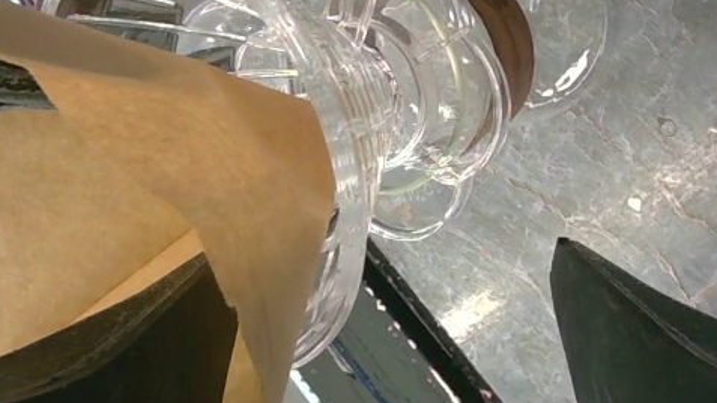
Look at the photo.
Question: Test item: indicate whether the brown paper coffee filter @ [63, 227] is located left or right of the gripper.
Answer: left

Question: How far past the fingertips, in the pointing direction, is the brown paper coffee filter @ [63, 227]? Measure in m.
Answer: 0.009 m

